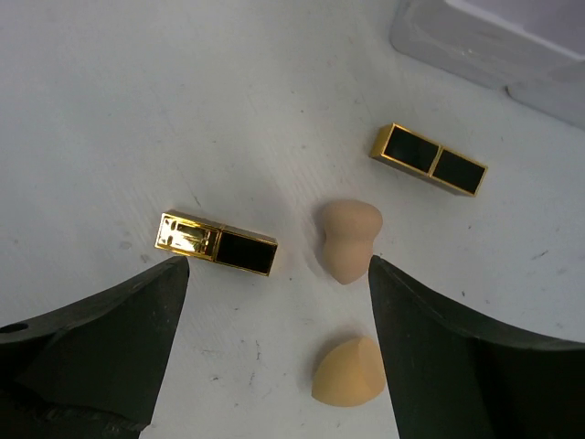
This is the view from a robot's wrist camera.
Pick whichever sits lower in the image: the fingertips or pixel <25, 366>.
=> Pixel <25, 366>
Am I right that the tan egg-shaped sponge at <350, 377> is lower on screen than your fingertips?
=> Yes
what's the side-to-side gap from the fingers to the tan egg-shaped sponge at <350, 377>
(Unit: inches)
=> Right by 1.8 inches
